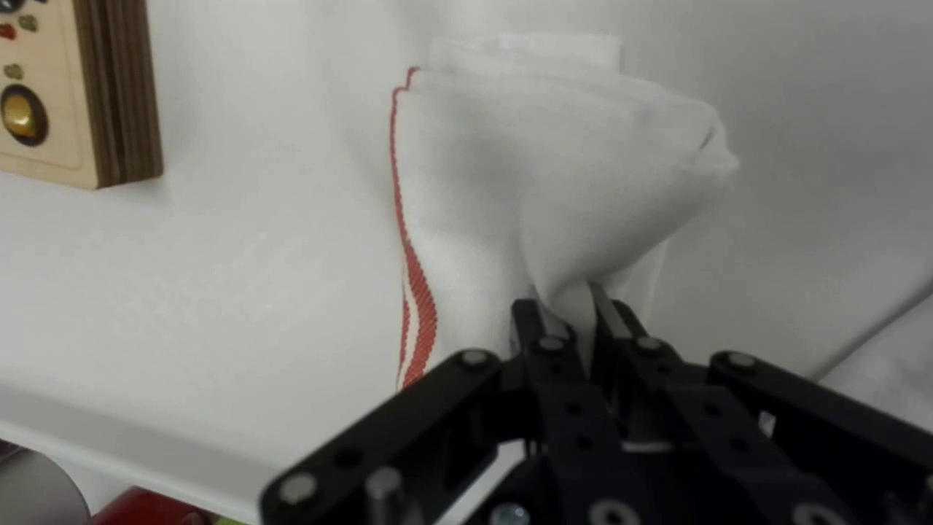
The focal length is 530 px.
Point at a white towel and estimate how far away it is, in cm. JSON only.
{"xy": [562, 161], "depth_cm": 15.1}
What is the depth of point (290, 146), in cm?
21.2
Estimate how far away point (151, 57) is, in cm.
21.5
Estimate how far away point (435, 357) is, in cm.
17.6
